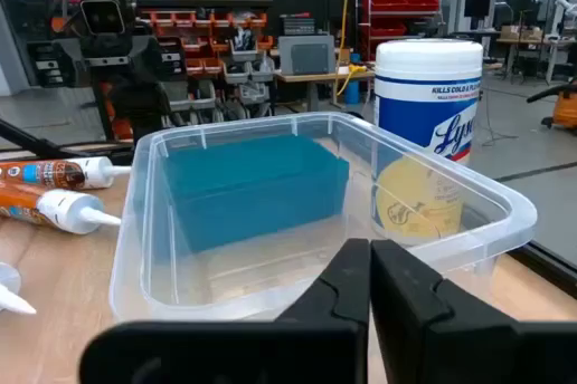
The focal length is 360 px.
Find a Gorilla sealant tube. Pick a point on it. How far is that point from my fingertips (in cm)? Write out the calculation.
Where the fingertips would meet: at (367, 246), depth ≈ 10.9 cm
Gorilla sealant tube: at (64, 209), depth ≈ 41.4 cm
Ahead = object depth - fingertip depth = 41.4 - 10.9 = 30.5 cm
Right of the fingertips ≈ -32.2 cm
Down from the fingertips ≈ 0.9 cm
Total distance = √(ahead² + right² + down²) = √(30.5² + (-32.2)² + 0.9²) = 44.4 cm
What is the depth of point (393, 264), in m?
0.081
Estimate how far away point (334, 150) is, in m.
0.383
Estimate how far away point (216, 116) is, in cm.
231.3
